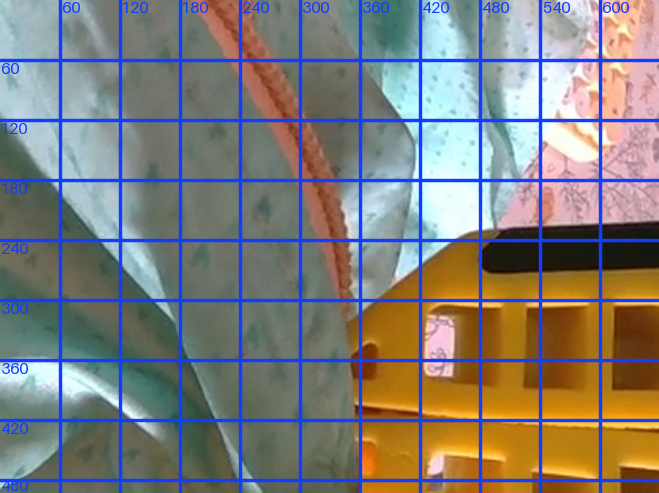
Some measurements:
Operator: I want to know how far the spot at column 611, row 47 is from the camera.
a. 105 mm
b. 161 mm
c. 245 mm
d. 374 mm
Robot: d
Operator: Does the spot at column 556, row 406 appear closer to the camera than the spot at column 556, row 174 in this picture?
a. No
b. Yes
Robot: b
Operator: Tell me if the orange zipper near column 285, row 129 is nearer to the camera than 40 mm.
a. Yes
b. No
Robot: b
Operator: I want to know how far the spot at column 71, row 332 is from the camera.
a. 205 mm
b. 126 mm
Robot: b
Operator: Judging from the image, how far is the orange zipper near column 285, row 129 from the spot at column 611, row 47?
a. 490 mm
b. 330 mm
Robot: b
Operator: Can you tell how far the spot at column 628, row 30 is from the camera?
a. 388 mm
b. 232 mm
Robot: a
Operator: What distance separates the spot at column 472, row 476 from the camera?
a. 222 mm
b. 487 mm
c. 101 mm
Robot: c
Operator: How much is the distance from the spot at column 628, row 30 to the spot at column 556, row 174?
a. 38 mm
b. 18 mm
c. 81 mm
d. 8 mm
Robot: c
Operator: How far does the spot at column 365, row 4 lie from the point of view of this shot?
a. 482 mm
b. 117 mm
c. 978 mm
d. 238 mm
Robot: d
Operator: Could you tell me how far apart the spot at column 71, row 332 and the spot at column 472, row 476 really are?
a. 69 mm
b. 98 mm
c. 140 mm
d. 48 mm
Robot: a
